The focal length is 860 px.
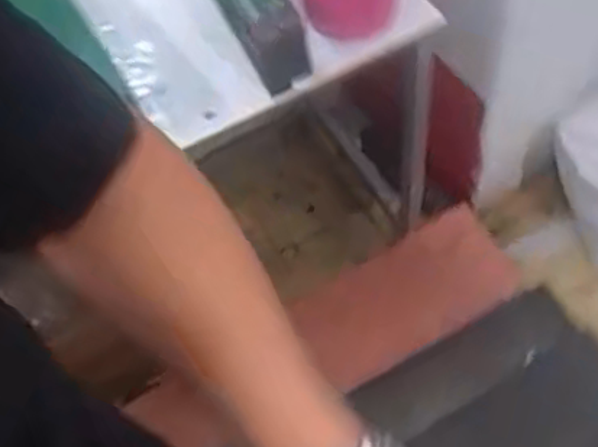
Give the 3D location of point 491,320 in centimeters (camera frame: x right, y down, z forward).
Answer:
(36.9, 18.5, 165.8)

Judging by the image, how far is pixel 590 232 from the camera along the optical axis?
1692 millimetres

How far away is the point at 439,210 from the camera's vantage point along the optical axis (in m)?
1.81

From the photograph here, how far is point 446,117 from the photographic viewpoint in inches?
65.32

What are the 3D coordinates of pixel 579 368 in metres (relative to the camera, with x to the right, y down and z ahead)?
(0.515, 0.265, 1.582)

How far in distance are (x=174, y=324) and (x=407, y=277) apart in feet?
4.49

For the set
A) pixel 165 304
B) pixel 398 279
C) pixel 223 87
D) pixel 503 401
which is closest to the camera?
pixel 165 304

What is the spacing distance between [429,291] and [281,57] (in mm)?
810

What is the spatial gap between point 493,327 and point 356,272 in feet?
1.07

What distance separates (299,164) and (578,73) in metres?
0.63

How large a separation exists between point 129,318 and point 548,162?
150.4 cm

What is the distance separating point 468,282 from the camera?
1719 millimetres

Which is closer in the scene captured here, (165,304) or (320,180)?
(165,304)

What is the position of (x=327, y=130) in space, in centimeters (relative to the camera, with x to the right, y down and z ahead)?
(6.4, -20.3, 188.6)

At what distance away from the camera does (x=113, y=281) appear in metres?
0.46

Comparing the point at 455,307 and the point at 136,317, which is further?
the point at 455,307

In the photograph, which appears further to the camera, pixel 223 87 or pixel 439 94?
pixel 439 94

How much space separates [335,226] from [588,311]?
0.56 metres

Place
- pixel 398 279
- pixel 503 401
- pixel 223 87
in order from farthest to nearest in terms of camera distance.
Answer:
pixel 398 279, pixel 503 401, pixel 223 87

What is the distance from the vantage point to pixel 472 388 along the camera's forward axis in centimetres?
163.7

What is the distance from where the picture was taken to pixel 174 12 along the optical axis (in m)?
1.24

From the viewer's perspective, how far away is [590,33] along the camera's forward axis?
1.58 meters

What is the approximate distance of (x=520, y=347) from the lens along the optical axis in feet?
5.33
